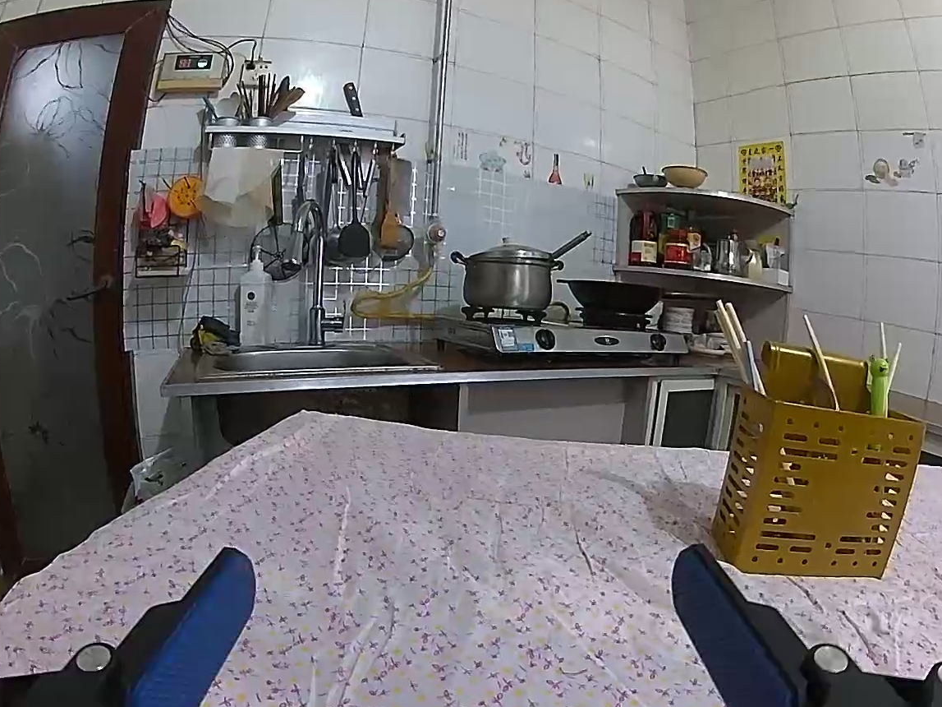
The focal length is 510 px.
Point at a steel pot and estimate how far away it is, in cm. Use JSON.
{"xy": [503, 278], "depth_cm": 130.4}
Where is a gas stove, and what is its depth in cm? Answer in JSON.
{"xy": [490, 337], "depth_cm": 119.3}
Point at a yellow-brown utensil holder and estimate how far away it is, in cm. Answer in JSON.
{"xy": [814, 493], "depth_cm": 30.1}
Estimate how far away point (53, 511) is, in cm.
123.9
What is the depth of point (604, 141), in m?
1.801
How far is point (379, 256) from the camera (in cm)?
147.9
